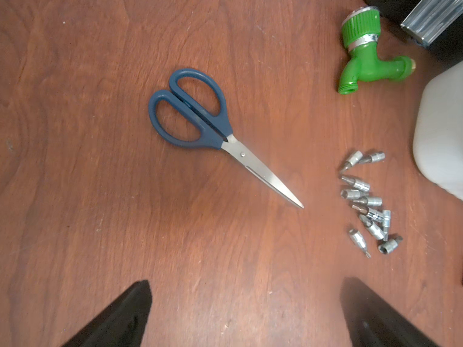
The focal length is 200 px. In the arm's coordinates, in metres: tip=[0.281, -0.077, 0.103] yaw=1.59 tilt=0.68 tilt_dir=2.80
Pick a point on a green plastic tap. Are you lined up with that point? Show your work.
Green plastic tap: pixel (365, 64)
Spot straight below the gripper: (220, 247)
Gap right in the image ~ 0.152 m
Gap up in the image ~ 0.178 m
Image right, in the arm's axes = (cos(yaw), sin(yaw)) = (cos(1.59), sin(1.59)) = (-0.019, 1.000)
Image up, in the arm's axes = (-sin(yaw), cos(yaw)) = (-1.000, -0.019)
Move = gap right * image right + gap up * image up = 0.152 * (-0.019, 1.000) + 0.178 * (-1.000, -0.019) = (-0.181, 0.149) m
New position = tip + move = (0.281, -0.077) + (-0.181, 0.149) = (0.100, 0.072) m
Distance to move = sqrt((-0.181)**2 + 0.149**2) = 0.234 m
Lined up (within 0.02 m)? 0.234 >= 0.02, so no
